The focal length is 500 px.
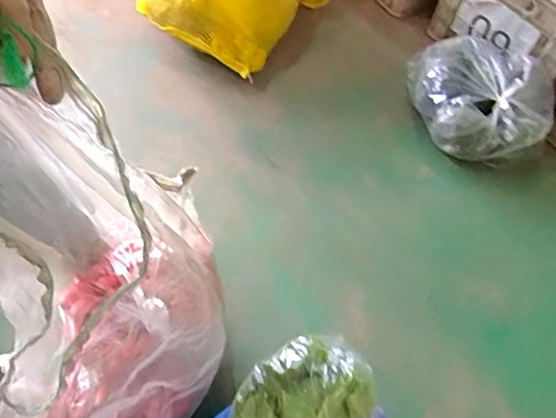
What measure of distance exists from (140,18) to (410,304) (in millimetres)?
1058

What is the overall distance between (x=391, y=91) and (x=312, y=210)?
0.468 meters

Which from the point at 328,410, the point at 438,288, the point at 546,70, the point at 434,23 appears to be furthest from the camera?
the point at 434,23

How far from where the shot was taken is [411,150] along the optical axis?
1215 mm

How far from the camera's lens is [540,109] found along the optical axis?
3.816 feet

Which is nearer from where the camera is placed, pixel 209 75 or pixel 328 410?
pixel 328 410

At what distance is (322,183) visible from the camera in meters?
1.129

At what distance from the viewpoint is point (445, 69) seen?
3.819 ft

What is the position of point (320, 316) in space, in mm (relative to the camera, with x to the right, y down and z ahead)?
(89, 225, 1043)

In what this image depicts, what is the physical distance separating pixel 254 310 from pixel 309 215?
0.250 metres

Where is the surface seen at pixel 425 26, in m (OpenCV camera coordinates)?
(0.417, -0.514, 1.410)

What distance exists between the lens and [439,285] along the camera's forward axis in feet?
3.455

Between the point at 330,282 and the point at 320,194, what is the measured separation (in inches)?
7.85

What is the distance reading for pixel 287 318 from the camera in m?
1.028

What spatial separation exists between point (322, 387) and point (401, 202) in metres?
0.619

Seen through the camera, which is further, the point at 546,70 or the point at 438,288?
the point at 546,70

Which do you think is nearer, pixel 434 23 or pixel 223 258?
pixel 223 258

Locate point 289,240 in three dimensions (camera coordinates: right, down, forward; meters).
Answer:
(0.025, 0.069, 1.108)

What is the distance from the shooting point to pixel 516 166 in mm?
1180

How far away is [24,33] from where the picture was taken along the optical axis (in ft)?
1.027

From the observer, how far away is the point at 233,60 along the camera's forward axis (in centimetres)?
121.9

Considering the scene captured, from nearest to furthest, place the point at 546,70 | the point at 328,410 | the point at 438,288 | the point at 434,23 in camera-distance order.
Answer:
1. the point at 328,410
2. the point at 438,288
3. the point at 546,70
4. the point at 434,23
